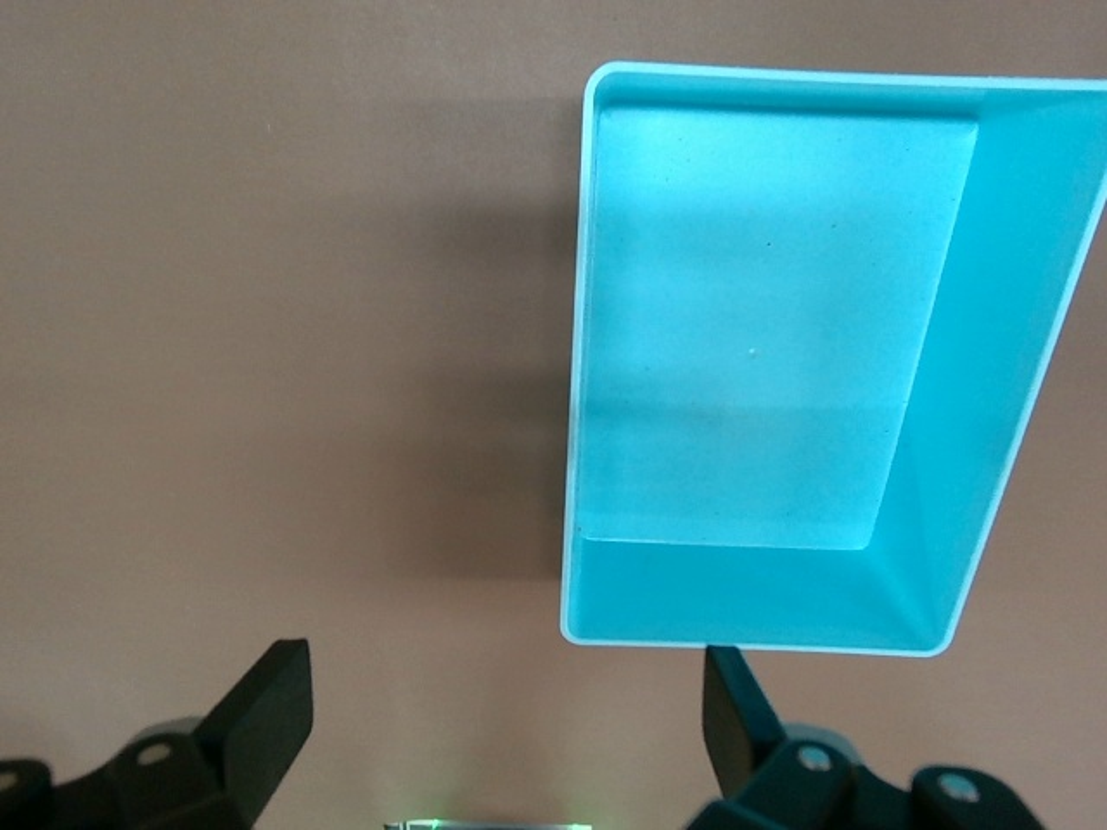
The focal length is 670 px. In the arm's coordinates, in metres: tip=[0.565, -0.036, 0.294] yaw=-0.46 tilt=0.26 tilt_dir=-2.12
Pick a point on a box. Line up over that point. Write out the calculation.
Box: pixel (936, 433)
Spot straight below the gripper: (545, 342)
Error right in the picture ≈ 0.247 m
Error up in the picture ≈ -0.051 m
Picture right, in the arm's axes = (cos(yaw), sin(yaw)) = (cos(-0.46), sin(-0.46)) = (0.896, -0.444)
Picture up, in the arm's axes = (-sin(yaw), cos(yaw)) = (0.444, 0.896)
Move = error right × picture right + error up × picture up = 0.247 × (0.896, -0.444) + (-0.051) × (0.444, 0.896) = (0.199, -0.155) m
Target = tip + move = (0.565, -0.036) + (0.199, -0.155) = (0.764, -0.191) m
Distance to move = √(0.199² + (-0.155)²) = 0.252 m
Already lined up (within 0.02 m)? 0.252 ≥ 0.02, so no
